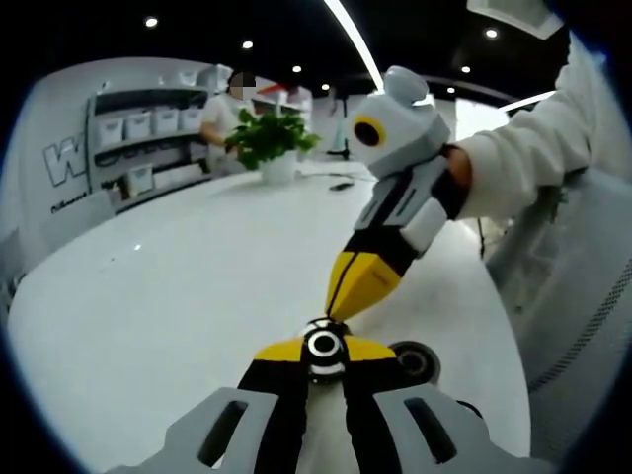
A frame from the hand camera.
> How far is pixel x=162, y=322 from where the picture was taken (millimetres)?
150 mm
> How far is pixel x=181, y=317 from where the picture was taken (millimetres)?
160 mm
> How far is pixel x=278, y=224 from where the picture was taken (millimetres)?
371 mm
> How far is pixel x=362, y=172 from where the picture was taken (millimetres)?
1003 mm
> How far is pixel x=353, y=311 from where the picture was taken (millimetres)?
123 mm
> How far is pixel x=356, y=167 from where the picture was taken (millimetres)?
1215 mm
